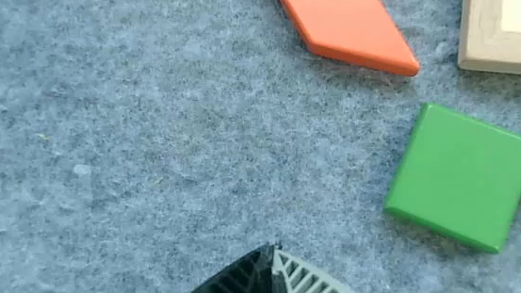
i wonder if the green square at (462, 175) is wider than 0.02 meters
Yes

